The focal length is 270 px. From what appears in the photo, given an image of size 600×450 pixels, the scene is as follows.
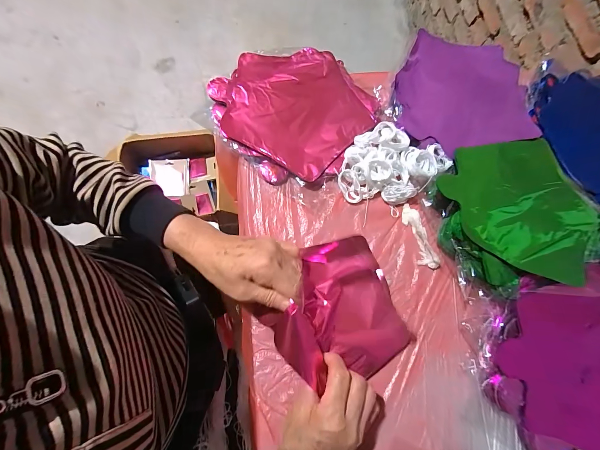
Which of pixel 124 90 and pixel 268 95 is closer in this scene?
pixel 268 95

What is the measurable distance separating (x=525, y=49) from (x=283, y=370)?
4.004 feet

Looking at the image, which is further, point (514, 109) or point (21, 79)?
point (21, 79)

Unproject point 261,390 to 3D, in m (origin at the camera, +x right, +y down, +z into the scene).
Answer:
(-0.049, 0.212, 0.344)

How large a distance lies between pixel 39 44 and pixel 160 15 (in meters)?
0.556

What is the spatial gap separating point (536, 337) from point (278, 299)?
1.157 ft

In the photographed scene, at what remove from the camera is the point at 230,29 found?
4.500 feet

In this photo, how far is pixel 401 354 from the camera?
37.0 centimetres

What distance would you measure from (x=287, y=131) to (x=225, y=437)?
0.491 m

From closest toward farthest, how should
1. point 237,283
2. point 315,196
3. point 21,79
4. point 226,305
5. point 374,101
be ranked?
point 237,283 < point 315,196 < point 374,101 < point 226,305 < point 21,79

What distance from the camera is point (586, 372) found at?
13.94 inches

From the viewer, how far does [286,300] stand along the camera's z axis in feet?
0.975

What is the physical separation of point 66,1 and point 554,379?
7.195 feet

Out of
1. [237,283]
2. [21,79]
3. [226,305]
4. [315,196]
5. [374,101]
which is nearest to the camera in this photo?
[237,283]

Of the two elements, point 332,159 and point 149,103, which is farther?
point 149,103

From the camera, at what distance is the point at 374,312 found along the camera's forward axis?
1.209ft

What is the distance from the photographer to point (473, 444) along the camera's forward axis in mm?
335

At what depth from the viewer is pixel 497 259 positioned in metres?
0.368

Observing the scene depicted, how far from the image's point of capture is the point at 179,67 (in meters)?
1.307

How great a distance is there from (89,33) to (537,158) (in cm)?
182.5

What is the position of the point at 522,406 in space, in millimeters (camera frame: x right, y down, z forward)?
(264, 216, 318)

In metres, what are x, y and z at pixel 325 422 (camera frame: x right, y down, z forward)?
(0.025, 0.190, 0.259)

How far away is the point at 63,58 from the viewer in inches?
48.17
